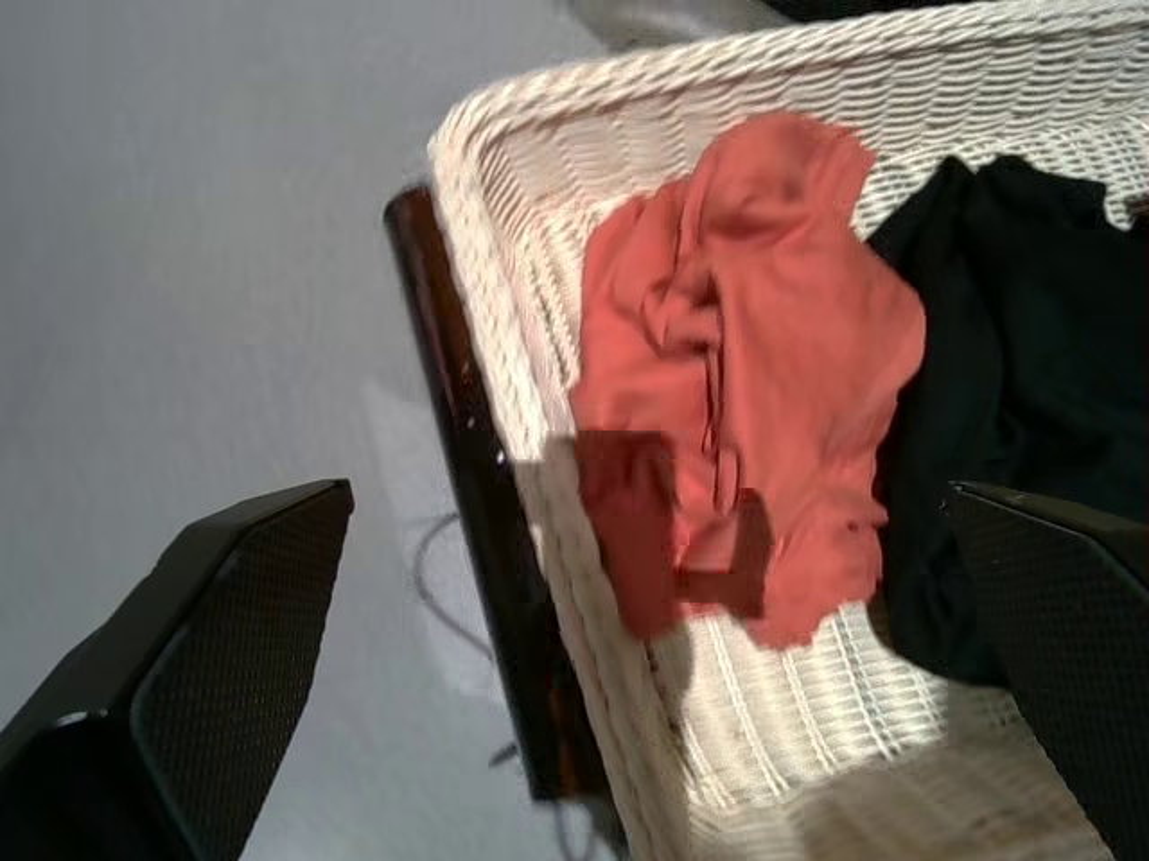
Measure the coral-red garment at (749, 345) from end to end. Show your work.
Actual size ~ 20.6 cm
Endpoints: (723, 611), (773, 113)
Size in pixels = sqrt((773 - 723)**2 + (611 - 113)**2) = 501 px
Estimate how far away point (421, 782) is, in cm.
61.0
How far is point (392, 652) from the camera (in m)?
0.631
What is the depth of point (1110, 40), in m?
0.312
